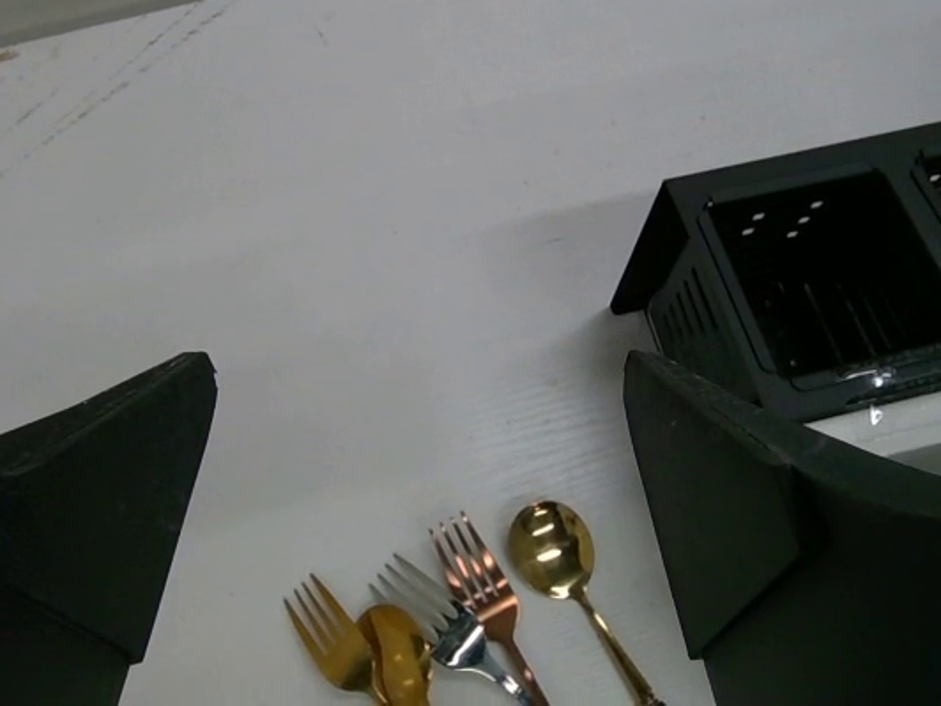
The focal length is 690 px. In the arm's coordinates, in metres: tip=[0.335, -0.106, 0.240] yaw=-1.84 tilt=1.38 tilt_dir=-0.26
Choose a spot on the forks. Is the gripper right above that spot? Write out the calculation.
Forks: at (481, 584)
Going straight down, the gripper lands at: (450, 534)
Error right in the image ≈ 0.015 m
Error up in the image ≈ -0.024 m
Image right, in the arm's axes = (cos(yaw), sin(yaw)) = (cos(-1.84), sin(-1.84)) = (-0.266, -0.964)
Image up, in the arm's axes = (-sin(yaw), cos(yaw)) = (0.964, -0.266)
Move = error right * image right + error up * image up = 0.015 * (-0.266, -0.964) + (-0.024) * (0.964, -0.266) = (-0.027, -0.008) m
Goal = tip + move = (0.335, -0.106) + (-0.027, -0.008) = (0.308, -0.114) m
Distance to move = sqrt((-0.027)^2 + (-0.008)^2) = 0.028 m
Lined up (within 0.02 m)? 0.028 >= 0.02, so no
